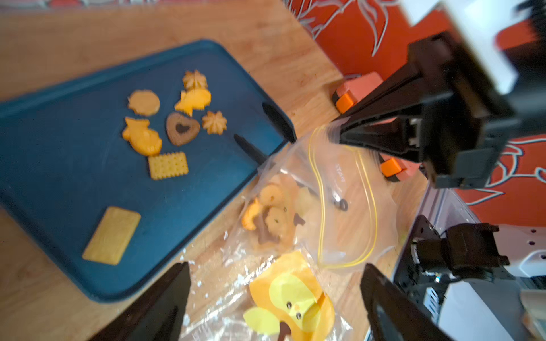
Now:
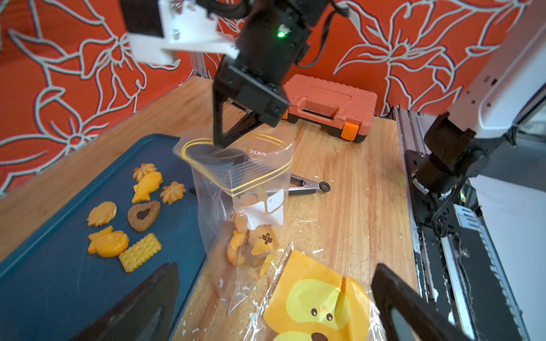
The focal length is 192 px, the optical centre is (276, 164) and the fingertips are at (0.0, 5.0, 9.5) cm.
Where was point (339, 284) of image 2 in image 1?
[317, 296]
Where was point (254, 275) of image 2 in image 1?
[255, 245]
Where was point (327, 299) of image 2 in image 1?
[303, 301]
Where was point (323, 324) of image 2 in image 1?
[292, 318]
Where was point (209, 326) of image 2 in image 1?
[203, 265]
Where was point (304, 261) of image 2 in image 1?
[299, 260]
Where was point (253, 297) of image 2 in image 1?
[246, 262]
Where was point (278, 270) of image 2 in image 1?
[274, 255]
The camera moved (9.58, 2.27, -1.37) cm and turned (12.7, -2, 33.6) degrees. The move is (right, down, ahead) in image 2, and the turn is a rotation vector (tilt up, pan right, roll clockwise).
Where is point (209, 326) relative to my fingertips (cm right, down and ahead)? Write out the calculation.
Same point in image 1: (203, 265)
Lens distortion: small
With the camera's turn undone = (203, 265) rotated by (-12.7, 2, -33.6) degrees = (291, 352)
Shift in x = 291 - 209 = 82 px
Pixels from centre = 291 - 276 = 15 px
Depth = (focal length × move right - pixels from centre × move ahead) / shift = (192 × 9.58 - 15 × (-1.37)) / 82 = (1839.36 - (-20.55)) / 82 = 1859.91 / 82 = 22.7 cm
Right of the camera ≈ -8.0 cm
Down from the camera ≈ 18.1 cm
Offset = (right, down, depth) - fingertips = (-8.0, 18.1, 22.7) - (0.0, 5.0, 9.5) = (-8.0, 13.1, 13.2) cm
Between the fingers? no
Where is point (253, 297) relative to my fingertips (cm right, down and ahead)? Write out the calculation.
Same point in image 1: (246, 262)
Lens distortion: small
With the camera's turn undone = (246, 262) rotated by (-12.7, 2, -33.6) degrees = (330, 320)
Shift in x = 330 - 253 = 77 px
Pixels from centre = 330 - 276 = 54 px
Depth = (focal length × move right - pixels from centre × move ahead) / shift = (192 × 9.58 - 54 × (-1.37)) / 77 = (1839.36 - (-73.98)) / 77 = 1913.34 / 77 = 24.8 cm
Right of the camera ≈ -3.0 cm
Down from the camera ≈ 16.1 cm
Offset = (right, down, depth) - fingertips = (-3.0, 16.1, 24.8) - (0.0, 5.0, 9.5) = (-3.0, 11.1, 15.3) cm
Between the fingers? no
